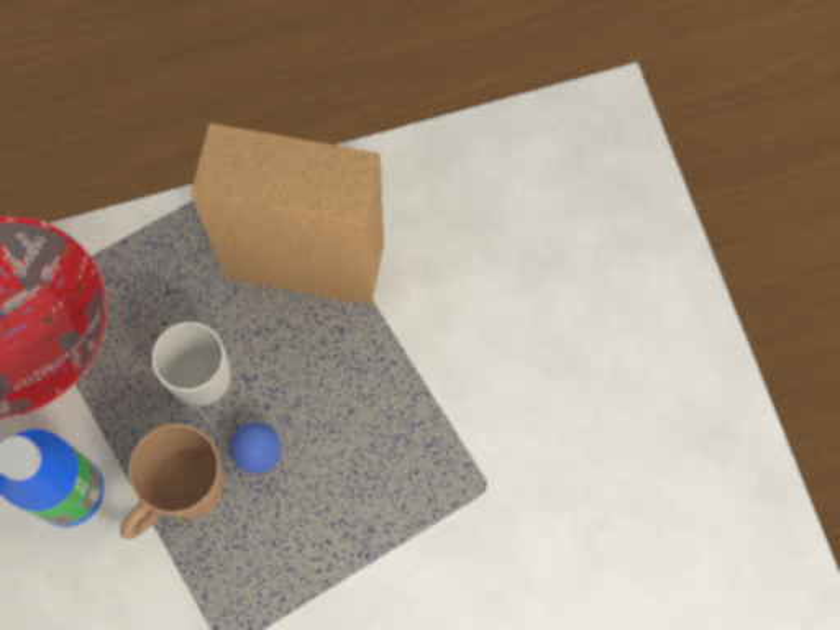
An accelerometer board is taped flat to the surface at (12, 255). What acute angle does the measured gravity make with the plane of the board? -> approx. 37 deg
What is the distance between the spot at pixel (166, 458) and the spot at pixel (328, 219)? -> approx. 10.8 inches
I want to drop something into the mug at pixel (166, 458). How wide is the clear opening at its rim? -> approx. 2.7 inches
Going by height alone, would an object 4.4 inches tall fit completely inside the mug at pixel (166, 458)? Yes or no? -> no
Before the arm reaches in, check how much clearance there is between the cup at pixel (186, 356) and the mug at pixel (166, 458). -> approx. 1.1 inches
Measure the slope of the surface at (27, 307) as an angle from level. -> approx. 0 deg
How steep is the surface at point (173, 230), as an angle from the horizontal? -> approx. 0 deg
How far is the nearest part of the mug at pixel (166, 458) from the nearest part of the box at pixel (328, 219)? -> approx. 5.8 inches
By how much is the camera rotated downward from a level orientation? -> approx. 73 deg
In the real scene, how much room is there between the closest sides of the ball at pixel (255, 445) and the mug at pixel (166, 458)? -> approx. 0.4 inches
